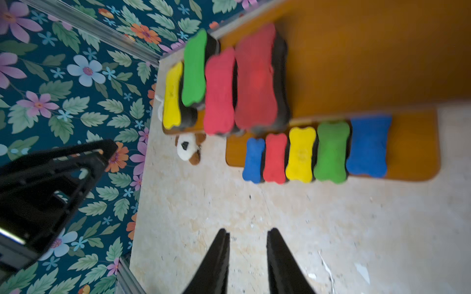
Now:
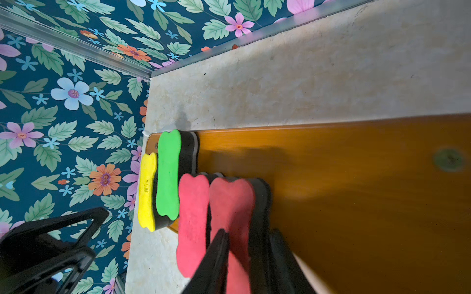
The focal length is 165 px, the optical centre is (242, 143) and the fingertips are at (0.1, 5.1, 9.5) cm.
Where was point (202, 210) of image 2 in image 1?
[228, 73]
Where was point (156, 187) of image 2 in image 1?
[182, 86]
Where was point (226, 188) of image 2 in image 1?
[250, 38]
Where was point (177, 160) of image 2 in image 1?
[204, 53]
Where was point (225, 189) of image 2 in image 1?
[250, 40]
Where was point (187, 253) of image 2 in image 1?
[215, 114]
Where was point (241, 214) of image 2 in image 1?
[265, 47]
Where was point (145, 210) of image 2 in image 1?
[171, 110]
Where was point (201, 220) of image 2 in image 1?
[227, 81]
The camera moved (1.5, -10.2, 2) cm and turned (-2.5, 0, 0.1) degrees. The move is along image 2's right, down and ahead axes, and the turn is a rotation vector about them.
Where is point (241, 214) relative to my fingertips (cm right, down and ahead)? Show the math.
Same point in image 1: (265, 47)
Lens distortion: small
With the camera's turn undone = (265, 47) rotated by (2.5, 0, -0.1) degrees = (265, 37)
Disparity in y = 37 - 214 = -177 px
Pixels from centre = 37 - 143 = -106 px
Depth = (focal length × move down - pixels from centre × move ahead) / disparity = (165 × (-10.2) - (-106) × 2) / (-177) = (-1683 - (-212)) / (-177) = -1471 / (-177) = 8.3 cm
Right of the camera ≈ 0.0 cm
Down from the camera ≈ 3.4 cm
Offset = (right, down, depth) - fingertips = (0.0, 3.4, 8.3) - (0.1, 5.1, 9.5) = (-0.1, -1.7, -1.2) cm
Between the fingers? no
